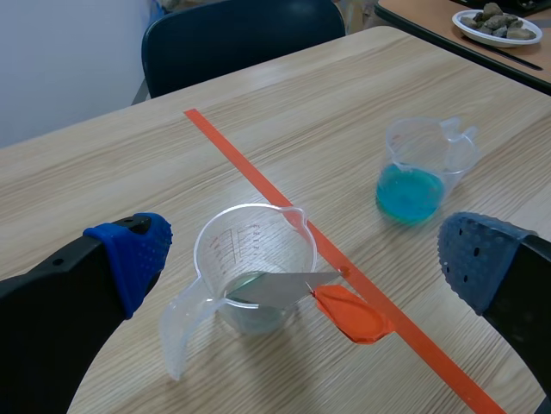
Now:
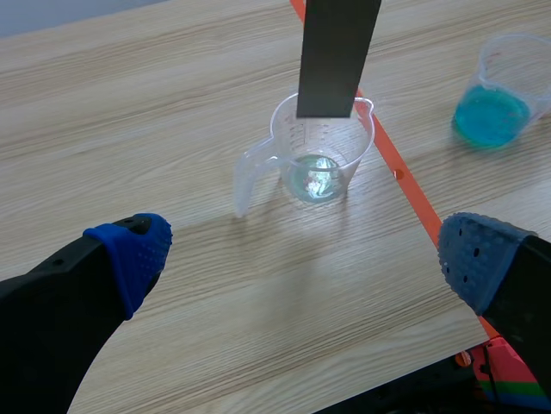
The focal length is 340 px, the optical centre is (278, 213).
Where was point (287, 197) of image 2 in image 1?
[231, 332]
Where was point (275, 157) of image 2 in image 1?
[208, 299]
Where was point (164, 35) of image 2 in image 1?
[46, 170]
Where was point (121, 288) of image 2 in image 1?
on the gripper
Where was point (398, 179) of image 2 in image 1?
[346, 278]
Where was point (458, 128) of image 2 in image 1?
[384, 208]
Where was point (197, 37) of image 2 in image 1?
[88, 166]
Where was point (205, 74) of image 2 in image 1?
[103, 205]
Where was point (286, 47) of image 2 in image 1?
[190, 161]
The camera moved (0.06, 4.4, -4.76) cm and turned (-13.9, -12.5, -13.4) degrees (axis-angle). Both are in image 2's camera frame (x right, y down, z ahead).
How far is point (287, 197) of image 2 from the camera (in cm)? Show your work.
In image 1: (231, 332)
Lens distortion: small
With the camera's turn undone = (231, 332) rotated by (13.9, 12.5, 13.4) degrees = (290, 240)
Shift in y = 240 - 197 = 43 px
Pixels from centre = 240 - 213 = 27 px
Depth = (focal length * move down - pixels from centre * move ahead) / shift = (340 * 4.4 - 27 * (-4.76)) / 43 = (1496 - (-128.52)) / 43 = 1624.52 / 43 = 37.8 cm
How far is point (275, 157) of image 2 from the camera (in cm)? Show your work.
In image 1: (208, 299)
Lens distortion: small
With the camera's turn undone = (208, 299) rotated by (13.9, 12.5, 13.4) degrees = (276, 205)
Shift in y = 205 - 157 = 48 px
Pixels from centre = 205 - 213 = -8 px
Depth = (focal length * move down - pixels from centre * move ahead) / shift = (340 * 4.4 - (-8) * (-4.76)) / 48 = (1496 - 38.08) / 48 = 1457.92 / 48 = 30.4 cm
